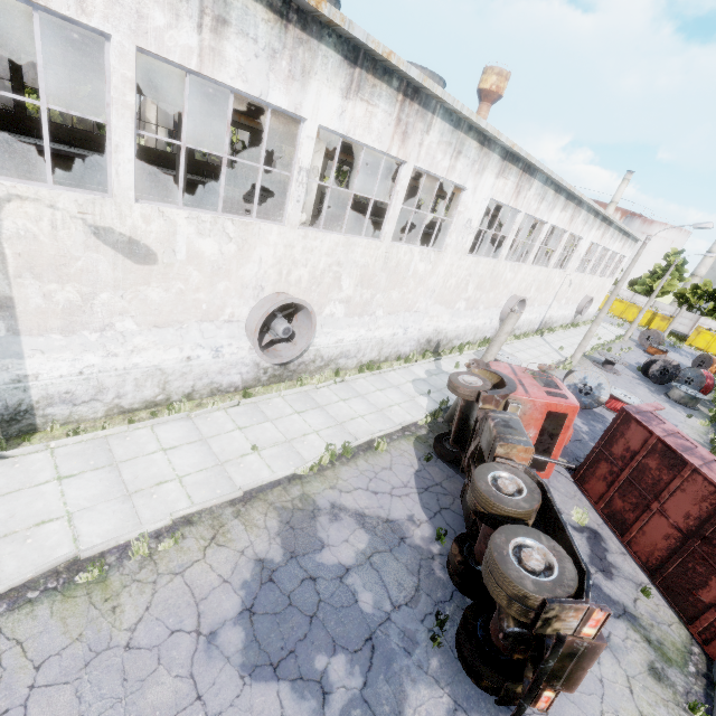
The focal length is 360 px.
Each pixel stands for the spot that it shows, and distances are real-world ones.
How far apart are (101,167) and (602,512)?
29.2m

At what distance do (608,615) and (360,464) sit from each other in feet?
20.8

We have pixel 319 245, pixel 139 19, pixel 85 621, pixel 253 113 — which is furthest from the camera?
pixel 253 113

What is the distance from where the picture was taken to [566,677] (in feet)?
18.3

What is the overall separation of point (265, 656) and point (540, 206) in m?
22.4

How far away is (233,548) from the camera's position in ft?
23.5

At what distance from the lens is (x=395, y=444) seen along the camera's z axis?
11.6m

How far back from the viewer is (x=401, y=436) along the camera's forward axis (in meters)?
12.0

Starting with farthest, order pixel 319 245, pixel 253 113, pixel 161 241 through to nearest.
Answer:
pixel 253 113, pixel 319 245, pixel 161 241

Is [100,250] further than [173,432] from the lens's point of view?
No

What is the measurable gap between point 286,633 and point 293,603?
50 centimetres

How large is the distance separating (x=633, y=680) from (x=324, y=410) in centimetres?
950

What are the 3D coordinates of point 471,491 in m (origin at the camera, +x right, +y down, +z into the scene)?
(2.25, 2.65, 7.09)

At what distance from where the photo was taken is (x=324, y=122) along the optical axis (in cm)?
922

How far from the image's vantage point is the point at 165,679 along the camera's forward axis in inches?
205

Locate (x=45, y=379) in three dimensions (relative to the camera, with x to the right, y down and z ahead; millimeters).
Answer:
(-6889, 481, 7887)

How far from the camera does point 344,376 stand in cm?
1462

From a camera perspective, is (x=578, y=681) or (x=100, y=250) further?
(x=100, y=250)

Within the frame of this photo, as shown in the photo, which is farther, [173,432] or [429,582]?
[173,432]

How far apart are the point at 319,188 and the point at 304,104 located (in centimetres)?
2011

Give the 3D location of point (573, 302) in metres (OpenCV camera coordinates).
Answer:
(20.57, -5.29, 34.19)

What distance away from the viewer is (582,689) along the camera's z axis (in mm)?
6633

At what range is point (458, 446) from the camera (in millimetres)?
11578
